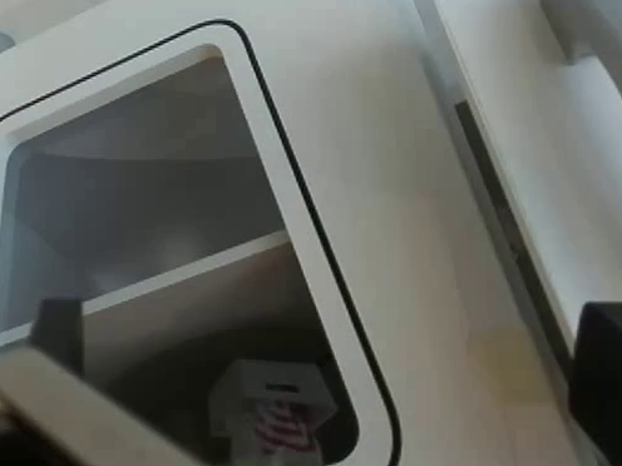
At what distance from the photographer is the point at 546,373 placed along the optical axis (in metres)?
0.277

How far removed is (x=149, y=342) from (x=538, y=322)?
15.2 cm

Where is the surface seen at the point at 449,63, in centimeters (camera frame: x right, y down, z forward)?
(4.9, -6.2, 34.5)

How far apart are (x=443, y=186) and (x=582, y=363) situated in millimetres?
151

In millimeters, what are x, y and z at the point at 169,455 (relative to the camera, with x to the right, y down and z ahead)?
(-15, 24, 97)

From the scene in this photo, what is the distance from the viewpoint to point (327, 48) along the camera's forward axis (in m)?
0.365

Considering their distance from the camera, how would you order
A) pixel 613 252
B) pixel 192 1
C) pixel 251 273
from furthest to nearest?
pixel 192 1, pixel 251 273, pixel 613 252

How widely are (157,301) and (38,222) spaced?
0.311ft

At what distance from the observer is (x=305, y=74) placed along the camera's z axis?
364 millimetres

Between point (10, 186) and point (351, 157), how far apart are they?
0.169m

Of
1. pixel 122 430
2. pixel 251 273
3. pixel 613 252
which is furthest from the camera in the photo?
pixel 251 273

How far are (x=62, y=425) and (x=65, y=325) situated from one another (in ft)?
0.118

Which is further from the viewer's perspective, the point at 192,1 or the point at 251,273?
the point at 192,1

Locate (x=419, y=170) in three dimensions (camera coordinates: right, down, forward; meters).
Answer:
(0.036, -0.021, 0.323)

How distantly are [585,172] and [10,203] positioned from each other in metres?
0.247

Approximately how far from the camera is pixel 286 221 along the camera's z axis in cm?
33.5

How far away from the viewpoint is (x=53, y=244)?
0.418 metres

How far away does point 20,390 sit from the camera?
0.357ft

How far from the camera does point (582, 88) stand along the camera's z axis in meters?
0.302

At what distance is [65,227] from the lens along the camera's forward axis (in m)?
0.422

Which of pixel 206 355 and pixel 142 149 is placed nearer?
pixel 206 355

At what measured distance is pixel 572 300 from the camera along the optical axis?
0.273 m

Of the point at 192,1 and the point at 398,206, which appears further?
the point at 192,1
